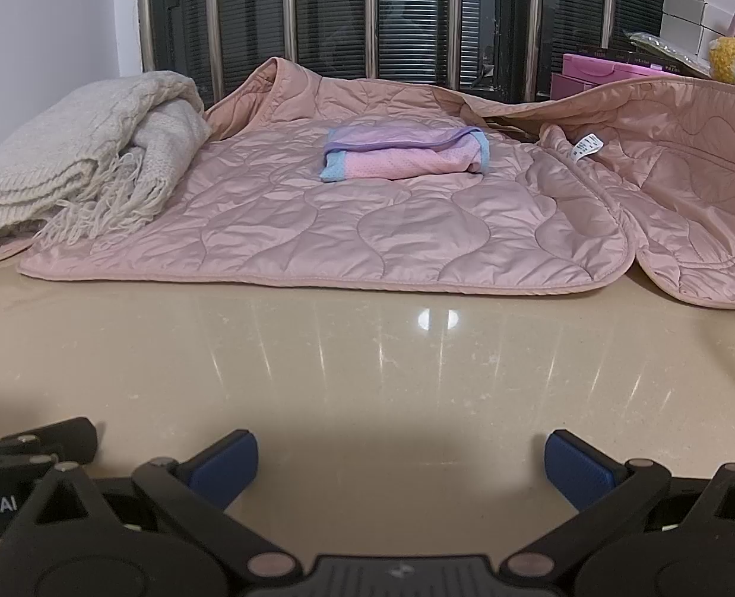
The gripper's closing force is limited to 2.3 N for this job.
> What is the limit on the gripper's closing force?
2.3 N
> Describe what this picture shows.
A gripper with blue pads faces a glossy beige surface where a pink quilted fabric item is spread out, with a folded pastel cloth on it and a cream fringed knit to the left.
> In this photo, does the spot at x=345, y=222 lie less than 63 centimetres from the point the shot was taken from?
yep
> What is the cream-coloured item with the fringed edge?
It is a folded knitted piece, like a scarf or throw.
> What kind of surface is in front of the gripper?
A shiny beige surface
